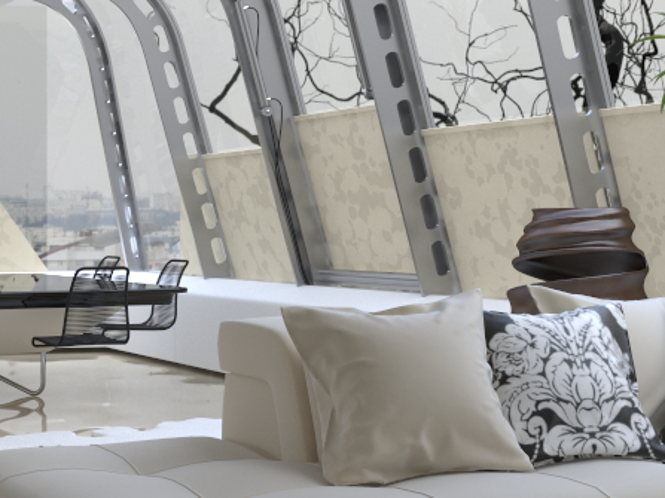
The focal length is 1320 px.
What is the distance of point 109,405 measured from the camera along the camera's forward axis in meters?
8.42

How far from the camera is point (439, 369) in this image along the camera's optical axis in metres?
3.58

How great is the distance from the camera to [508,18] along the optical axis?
23.5 ft

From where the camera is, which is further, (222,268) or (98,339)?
(222,268)

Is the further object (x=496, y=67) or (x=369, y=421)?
(x=496, y=67)

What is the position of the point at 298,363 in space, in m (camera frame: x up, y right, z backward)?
(-0.34, -0.10, -3.87)

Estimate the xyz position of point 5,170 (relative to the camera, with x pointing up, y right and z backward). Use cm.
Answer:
(72, -300, -1193)

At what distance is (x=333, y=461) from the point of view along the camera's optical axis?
3.50m

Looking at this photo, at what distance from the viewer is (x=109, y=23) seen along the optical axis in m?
11.4

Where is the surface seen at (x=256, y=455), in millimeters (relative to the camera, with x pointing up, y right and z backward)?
(-616, -227, -3936)

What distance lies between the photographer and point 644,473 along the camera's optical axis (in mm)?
3595

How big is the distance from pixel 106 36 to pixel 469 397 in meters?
8.72

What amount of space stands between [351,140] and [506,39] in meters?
1.74

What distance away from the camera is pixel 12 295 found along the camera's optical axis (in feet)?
25.4

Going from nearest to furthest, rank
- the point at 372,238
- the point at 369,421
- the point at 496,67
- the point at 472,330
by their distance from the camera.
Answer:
the point at 369,421 < the point at 472,330 < the point at 496,67 < the point at 372,238

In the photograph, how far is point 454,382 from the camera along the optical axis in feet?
11.7

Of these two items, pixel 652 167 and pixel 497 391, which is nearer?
pixel 497 391

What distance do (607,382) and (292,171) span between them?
564 cm

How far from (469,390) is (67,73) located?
8.91 m

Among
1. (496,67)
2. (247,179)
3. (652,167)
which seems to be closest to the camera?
(652,167)

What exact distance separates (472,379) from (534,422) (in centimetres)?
25

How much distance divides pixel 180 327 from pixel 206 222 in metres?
0.98

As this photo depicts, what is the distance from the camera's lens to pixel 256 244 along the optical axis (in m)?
10.3
